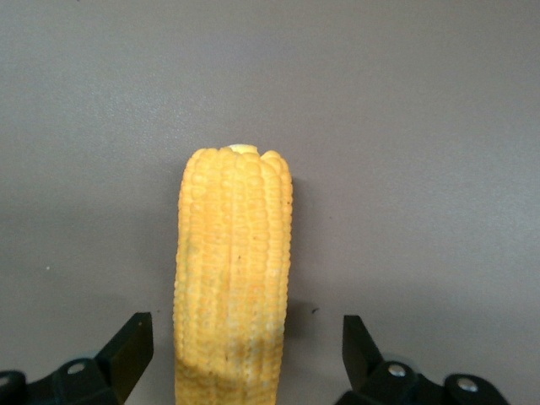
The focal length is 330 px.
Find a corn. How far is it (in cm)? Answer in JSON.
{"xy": [234, 202], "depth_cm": 12.9}
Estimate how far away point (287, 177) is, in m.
0.142
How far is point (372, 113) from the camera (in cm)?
17.7
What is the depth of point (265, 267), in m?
0.133
